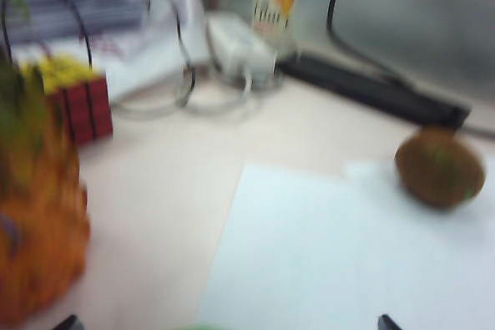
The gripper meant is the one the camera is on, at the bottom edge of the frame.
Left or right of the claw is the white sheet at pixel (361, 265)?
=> Right!
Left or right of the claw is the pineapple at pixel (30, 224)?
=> Left!
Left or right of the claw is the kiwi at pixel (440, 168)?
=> Right!
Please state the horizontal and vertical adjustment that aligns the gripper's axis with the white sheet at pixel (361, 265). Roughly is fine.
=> Right by 7 cm, down by 10 cm.
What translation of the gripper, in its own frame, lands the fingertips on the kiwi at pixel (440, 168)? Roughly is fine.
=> Right by 14 cm, down by 7 cm, forward by 19 cm.
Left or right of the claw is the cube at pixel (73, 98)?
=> Left!
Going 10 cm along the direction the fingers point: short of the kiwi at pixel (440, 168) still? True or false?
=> True
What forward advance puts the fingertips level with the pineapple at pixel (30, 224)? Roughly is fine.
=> 6 cm.
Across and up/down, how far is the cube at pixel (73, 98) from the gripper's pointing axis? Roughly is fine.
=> Left by 15 cm, down by 3 cm.
